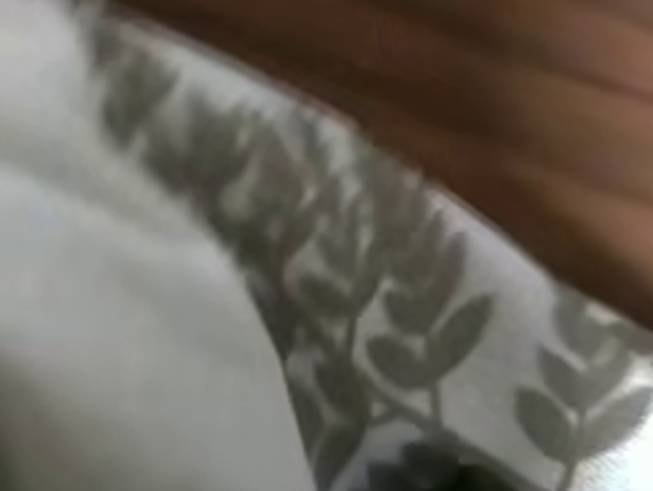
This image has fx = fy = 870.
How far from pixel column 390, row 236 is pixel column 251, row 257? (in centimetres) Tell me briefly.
Measured in 3D, the distance from pixel column 251, row 257 to pixel column 390, row 236 is 1.7 cm.
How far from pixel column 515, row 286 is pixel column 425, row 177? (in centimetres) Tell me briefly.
Measured in 3D, the distance from pixel column 425, row 177 to pixel column 515, row 286 is 1.7 cm.
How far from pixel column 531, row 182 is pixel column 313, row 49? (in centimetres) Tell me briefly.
Measured in 3D, the distance from pixel column 313, row 49 to pixel column 531, row 182 is 3.3 cm.
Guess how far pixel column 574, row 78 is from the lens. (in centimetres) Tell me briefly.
The z-distance from the camera to pixel column 574, row 78 is 11.1 cm.
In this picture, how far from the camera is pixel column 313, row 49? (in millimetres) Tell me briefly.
Pixel column 313, row 49 has a depth from the camera of 99 mm.
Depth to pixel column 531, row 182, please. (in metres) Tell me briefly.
Pixel column 531, row 182 lies at roughly 0.112 m from the camera.
